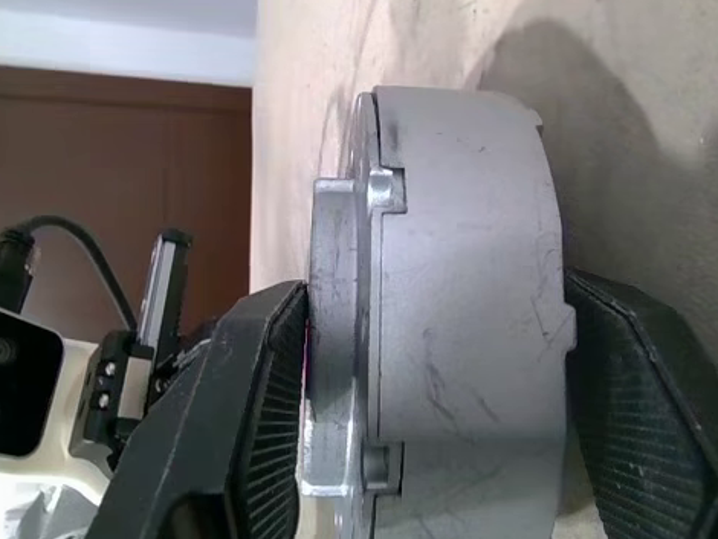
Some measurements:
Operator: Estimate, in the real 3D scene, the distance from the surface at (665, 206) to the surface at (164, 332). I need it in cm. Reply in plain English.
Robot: From the surface at (665, 206) to the surface at (164, 332) it is 19.5 cm.
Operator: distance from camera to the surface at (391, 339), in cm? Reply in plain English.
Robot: The surface at (391, 339) is at a depth of 7.8 cm.
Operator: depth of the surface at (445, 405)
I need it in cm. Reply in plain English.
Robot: The camera is separated from the surface at (445, 405) by 7.7 cm.
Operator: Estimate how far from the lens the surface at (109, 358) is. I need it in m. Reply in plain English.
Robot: The surface at (109, 358) appears at a camera distance of 0.211 m.
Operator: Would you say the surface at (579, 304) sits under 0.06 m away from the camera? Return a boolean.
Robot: False
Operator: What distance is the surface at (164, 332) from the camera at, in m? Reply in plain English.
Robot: The depth of the surface at (164, 332) is 0.236 m.
